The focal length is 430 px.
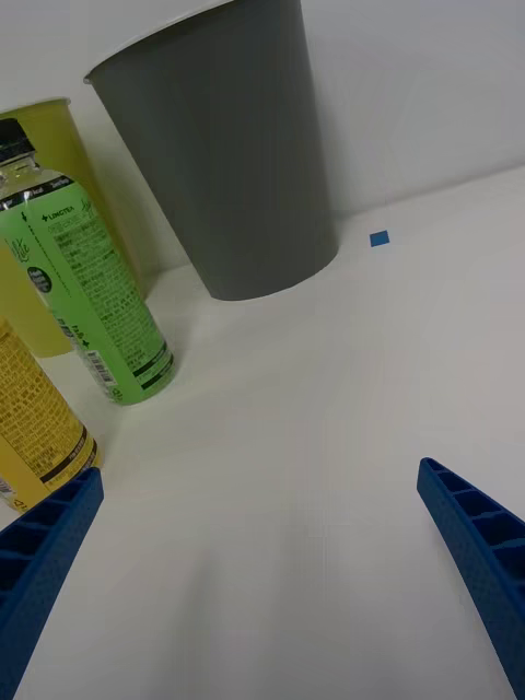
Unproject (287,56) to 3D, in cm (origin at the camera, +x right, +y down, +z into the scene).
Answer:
(2.1, -23.8, 34.3)

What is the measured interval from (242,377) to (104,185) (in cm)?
38.9

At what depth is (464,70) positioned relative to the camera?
45.8cm

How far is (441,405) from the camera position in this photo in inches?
9.23

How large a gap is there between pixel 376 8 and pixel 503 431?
1.485ft

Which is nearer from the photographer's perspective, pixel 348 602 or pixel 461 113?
pixel 348 602

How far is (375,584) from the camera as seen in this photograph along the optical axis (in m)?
0.17

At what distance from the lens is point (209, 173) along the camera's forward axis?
365 millimetres

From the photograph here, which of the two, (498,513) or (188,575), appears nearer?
(498,513)

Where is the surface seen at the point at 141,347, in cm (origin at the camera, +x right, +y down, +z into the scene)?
(-9.1, -0.3, 32.6)

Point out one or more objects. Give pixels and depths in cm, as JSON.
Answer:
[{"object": "gray bin", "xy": [220, 163], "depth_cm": 36.0}, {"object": "light green bin", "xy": [53, 131], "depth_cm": 40.7}]

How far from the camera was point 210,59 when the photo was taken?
1.036 ft

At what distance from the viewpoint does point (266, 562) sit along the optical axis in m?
0.19

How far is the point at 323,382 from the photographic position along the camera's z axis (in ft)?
0.94

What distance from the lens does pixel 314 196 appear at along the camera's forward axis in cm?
40.9

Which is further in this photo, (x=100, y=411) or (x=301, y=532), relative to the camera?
(x=100, y=411)

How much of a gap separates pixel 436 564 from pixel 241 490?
10.2 cm

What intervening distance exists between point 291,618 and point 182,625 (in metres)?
0.05
